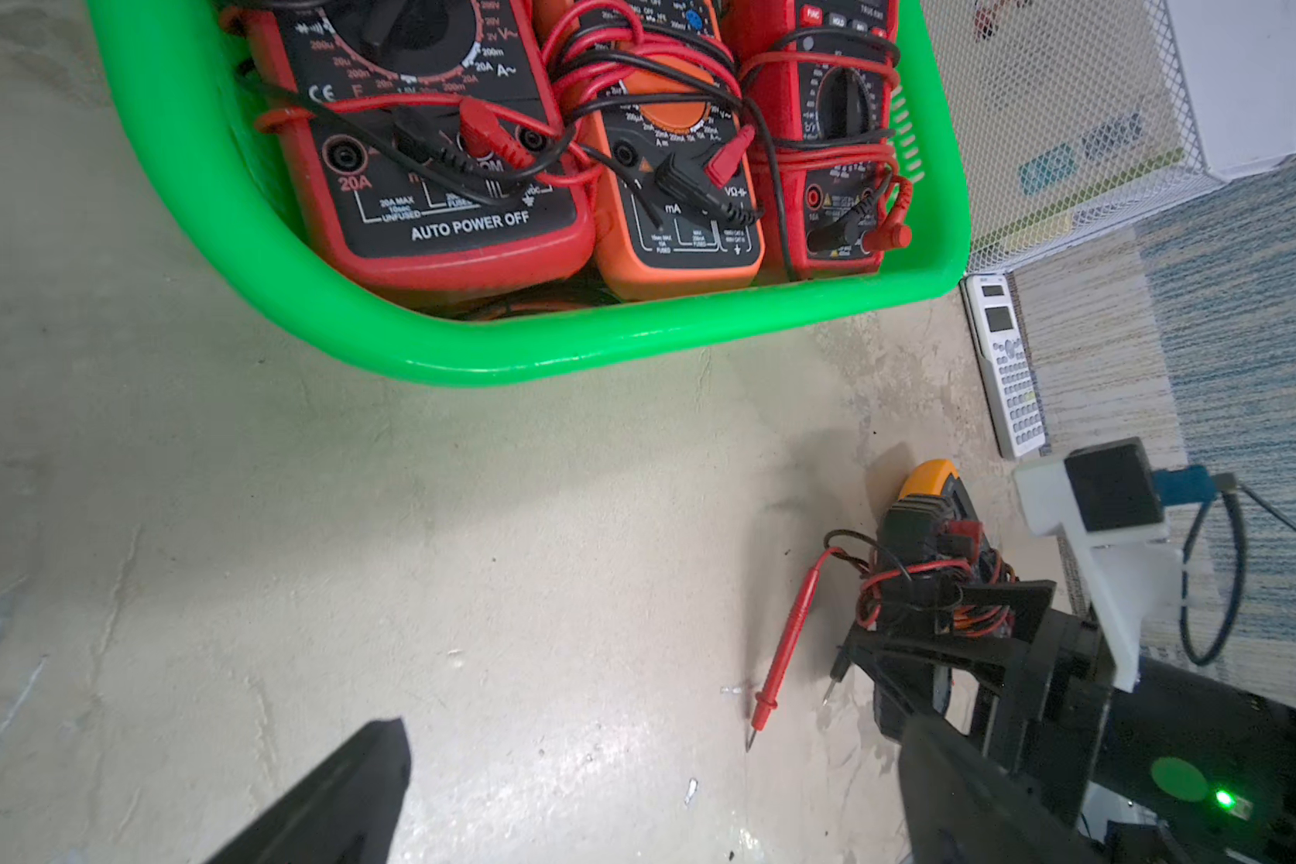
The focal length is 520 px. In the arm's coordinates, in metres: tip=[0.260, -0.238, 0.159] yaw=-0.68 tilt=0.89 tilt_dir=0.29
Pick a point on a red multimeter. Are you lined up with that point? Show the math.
Red multimeter: pixel (426, 246)
Going straight down, the gripper lands at: (454, 657)
Offset right in the image ≈ -0.037 m
Offset up in the image ≈ 0.118 m
Image right, in the arm's axes = (cos(yaw), sin(yaw)) = (cos(-0.68), sin(-0.68)) = (0.778, -0.629)
Image up, in the arm's axes = (-sin(yaw), cos(yaw)) = (0.629, 0.778)
Move = offset right × image right + offset up × image up = -0.037 × (0.778, -0.629) + 0.118 × (0.629, 0.778) = (0.045, 0.115) m
Target = tip + move = (0.260, -0.238) + (0.045, 0.115) = (0.305, -0.123) m
Length of the move = √(0.045² + 0.115²) = 0.123 m
Lined up (within 0.02 m)? 0.123 ≥ 0.02, so no
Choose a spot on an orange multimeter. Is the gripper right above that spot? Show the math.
Orange multimeter: pixel (678, 243)
Going straight down, the gripper lands at: (454, 657)
Offset right in the image ≈ 0.047 m
Offset up in the image ≈ 0.145 m
Image right, in the arm's axes = (cos(yaw), sin(yaw)) = (cos(-0.68), sin(-0.68)) = (0.778, -0.629)
Image up, in the arm's axes = (-sin(yaw), cos(yaw)) = (0.629, 0.778)
Move = offset right × image right + offset up × image up = 0.047 × (0.778, -0.629) + 0.145 × (0.629, 0.778) = (0.128, 0.083) m
Target = tip + move = (0.260, -0.238) + (0.128, 0.083) = (0.388, -0.155) m
Length of the move = √(0.128² + 0.083²) = 0.153 m
Lined up (within 0.02 m)? 0.153 ≥ 0.02, so no
